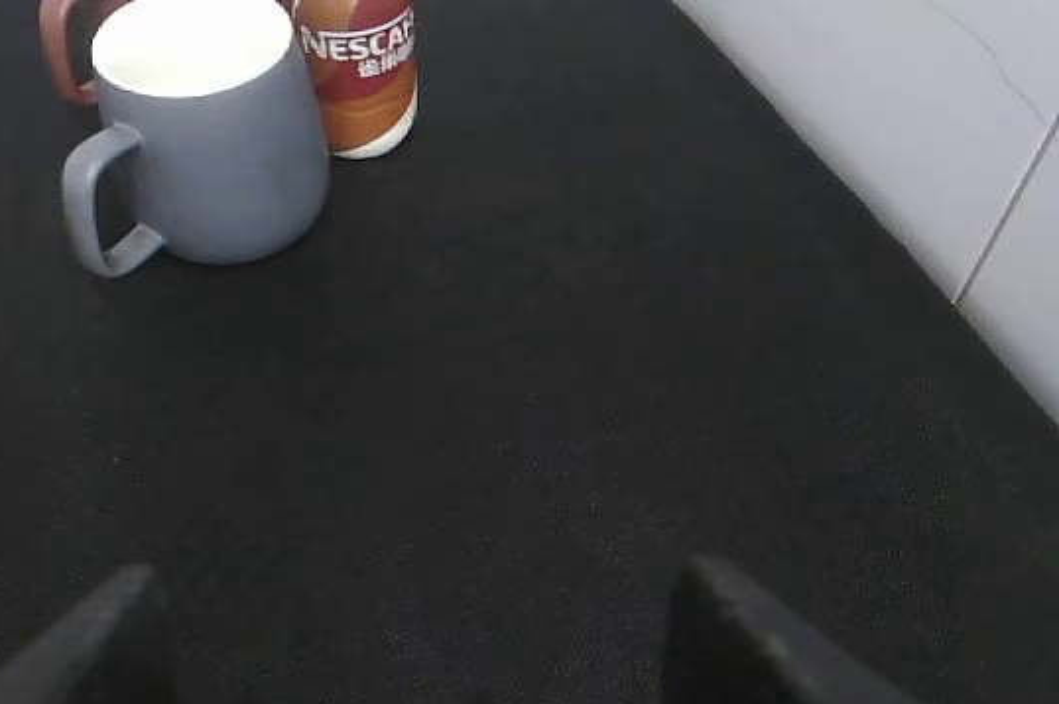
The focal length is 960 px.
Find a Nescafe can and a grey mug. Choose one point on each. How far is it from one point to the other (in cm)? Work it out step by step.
Nescafe can: pixel (361, 67), depth ≈ 37.0 cm
Grey mug: pixel (195, 138), depth ≈ 32.7 cm
Difference across the image ≈ 6.6 cm
Depth difference = 37.0 - 32.7 = 4.3 cm
Total distance = √(difference across the image² + depth difference²) = √(6.6² + 4.3²) = 7.9 cm
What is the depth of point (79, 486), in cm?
31.1
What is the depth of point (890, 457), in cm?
30.6
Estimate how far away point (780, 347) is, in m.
0.33
